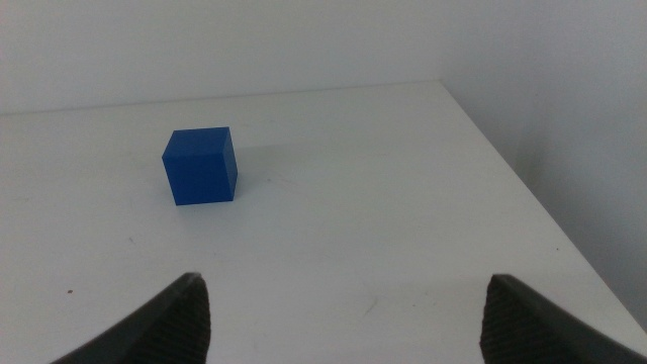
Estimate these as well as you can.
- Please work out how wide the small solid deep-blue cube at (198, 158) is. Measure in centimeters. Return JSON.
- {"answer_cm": 6.2}
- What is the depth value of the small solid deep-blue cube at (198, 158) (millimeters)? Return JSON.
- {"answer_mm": 387}
